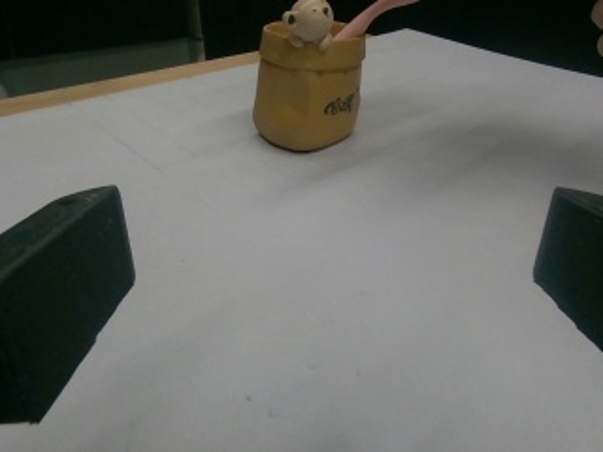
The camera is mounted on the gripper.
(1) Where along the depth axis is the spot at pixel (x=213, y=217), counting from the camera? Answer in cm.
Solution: 23.8 cm
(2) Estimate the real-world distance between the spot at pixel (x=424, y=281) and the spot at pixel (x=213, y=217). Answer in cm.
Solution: 12.2 cm
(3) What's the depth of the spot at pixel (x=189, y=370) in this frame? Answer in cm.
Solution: 15.8 cm
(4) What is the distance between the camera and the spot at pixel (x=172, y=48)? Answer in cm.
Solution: 176.1 cm
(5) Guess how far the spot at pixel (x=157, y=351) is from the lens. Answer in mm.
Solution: 165 mm
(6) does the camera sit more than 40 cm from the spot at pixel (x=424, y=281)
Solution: nope
